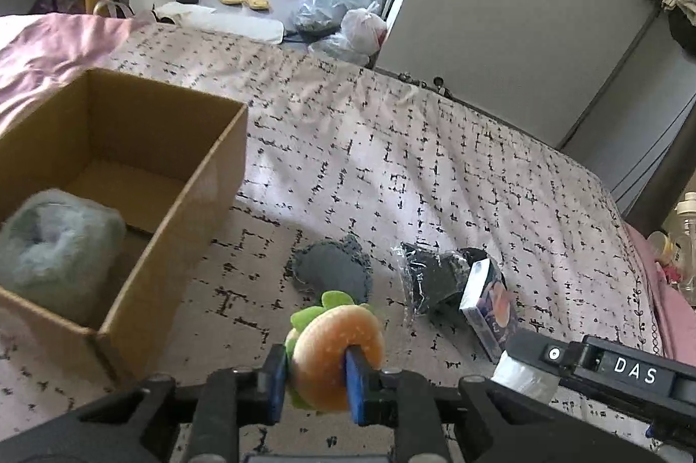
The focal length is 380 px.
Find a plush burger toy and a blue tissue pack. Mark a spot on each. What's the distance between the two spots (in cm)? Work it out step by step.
Plush burger toy: pixel (335, 356), depth ≈ 13.5 cm
Blue tissue pack: pixel (490, 310), depth ≈ 25.6 cm
Gap across the image ≈ 12.1 cm
Depth gap = 25.6 - 13.5 = 12.1 cm
Distance = sqrt(gap across the image^2 + depth gap^2) = sqrt(12.1^2 + 12.1^2) = 17.1 cm
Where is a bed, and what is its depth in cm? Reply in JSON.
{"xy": [424, 153], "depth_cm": 42.8}
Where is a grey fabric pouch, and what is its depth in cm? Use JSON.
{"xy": [331, 270], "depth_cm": 27.1}
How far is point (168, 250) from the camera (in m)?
0.184
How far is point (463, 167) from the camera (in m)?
0.440
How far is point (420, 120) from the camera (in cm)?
46.3
